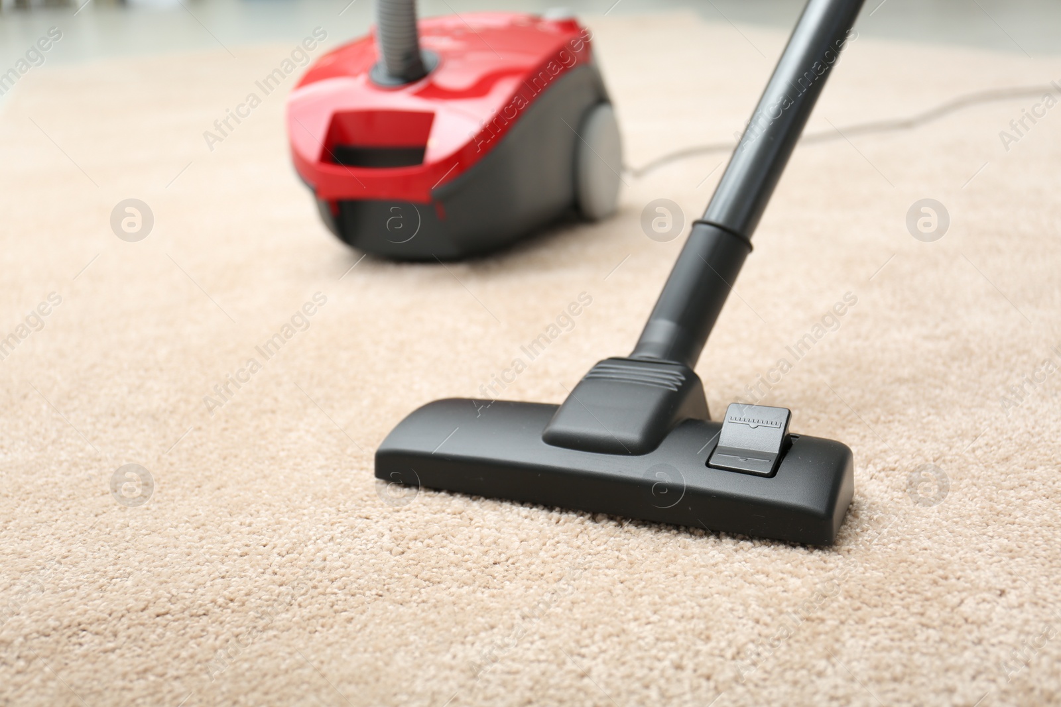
Before I go further, how long is the vacuum cleaner floor nozzle seen at (622, 479)? Report lengths in centimeters. Just the number.

27.4

Pick the nearer of the red vacuum cleaner body and the grey slider switch on nozzle seen at (751, 439).

grey slider switch on nozzle

Would you mind estimating how wide the red vacuum cleaner body is? Report lengths in centimeters. Just the number.

28.8

